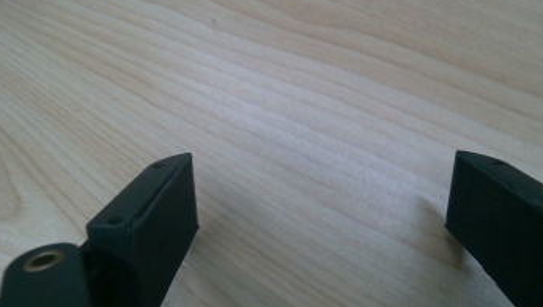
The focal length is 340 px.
Is the point at (x=92, y=35) nearer than 7 cm to the camera or not? Write 1 for yes and 0 for no.
0
Camera-to-point at (x=32, y=153) range?
12.6 cm
What's the spatial distance between the point at (x=92, y=35) and the point at (x=166, y=202)?
11.7 cm
Which is farther away in this picture, the point at (x=43, y=76) or the point at (x=285, y=178)?
the point at (x=43, y=76)
closer to camera: the point at (x=277, y=8) or the point at (x=266, y=118)?
the point at (x=266, y=118)
Report the depth value at the point at (x=166, y=202).
7.2 cm
how far apart the point at (x=285, y=178) and the point at (x=266, y=118)
2.5 cm
